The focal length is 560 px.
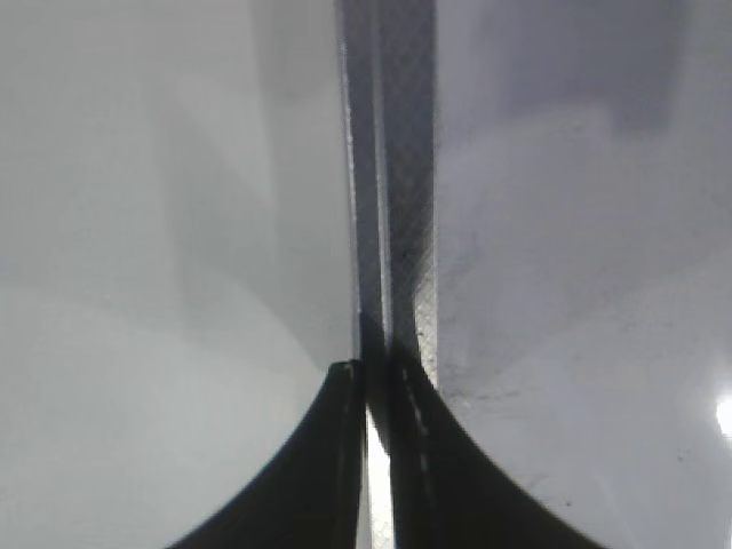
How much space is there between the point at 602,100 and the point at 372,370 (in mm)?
74

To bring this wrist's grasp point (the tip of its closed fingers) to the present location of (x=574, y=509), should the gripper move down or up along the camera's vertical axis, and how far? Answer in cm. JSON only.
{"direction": "down", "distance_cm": 3.6}

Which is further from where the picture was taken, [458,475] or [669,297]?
[669,297]

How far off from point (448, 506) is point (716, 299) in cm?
9.7

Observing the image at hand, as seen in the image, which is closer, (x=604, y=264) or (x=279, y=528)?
(x=279, y=528)

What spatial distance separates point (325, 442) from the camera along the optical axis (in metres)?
0.085

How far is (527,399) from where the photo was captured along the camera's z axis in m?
0.142

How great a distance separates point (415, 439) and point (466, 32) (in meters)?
0.076

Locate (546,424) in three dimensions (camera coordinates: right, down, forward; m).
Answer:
(0.046, 0.043, 0.145)

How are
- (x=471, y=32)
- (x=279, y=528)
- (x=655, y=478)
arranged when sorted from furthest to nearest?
1. (x=655, y=478)
2. (x=471, y=32)
3. (x=279, y=528)

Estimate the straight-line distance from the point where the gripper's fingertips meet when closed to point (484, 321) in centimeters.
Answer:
3.4

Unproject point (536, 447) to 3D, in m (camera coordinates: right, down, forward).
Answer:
(0.045, 0.050, 0.148)

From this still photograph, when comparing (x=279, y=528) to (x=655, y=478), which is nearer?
(x=279, y=528)

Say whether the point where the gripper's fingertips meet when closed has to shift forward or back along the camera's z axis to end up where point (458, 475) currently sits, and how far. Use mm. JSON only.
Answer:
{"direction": "back", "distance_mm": 43}

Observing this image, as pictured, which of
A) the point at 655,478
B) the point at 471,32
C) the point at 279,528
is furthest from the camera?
the point at 655,478

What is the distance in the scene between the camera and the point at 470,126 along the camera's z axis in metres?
0.116

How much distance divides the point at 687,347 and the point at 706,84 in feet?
0.201

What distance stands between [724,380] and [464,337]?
0.217ft

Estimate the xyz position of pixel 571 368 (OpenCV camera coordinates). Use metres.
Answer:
(0.050, 0.028, 0.138)

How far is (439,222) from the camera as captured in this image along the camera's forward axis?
122 mm

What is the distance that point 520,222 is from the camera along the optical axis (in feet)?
0.406

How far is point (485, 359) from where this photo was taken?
0.447 feet

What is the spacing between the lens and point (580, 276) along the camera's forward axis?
12.9cm

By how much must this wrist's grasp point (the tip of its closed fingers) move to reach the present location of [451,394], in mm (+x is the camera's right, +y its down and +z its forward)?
(19, -1, 21)

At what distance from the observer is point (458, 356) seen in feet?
0.445

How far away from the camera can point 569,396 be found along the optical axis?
0.465 feet

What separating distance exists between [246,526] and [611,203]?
9.9 cm
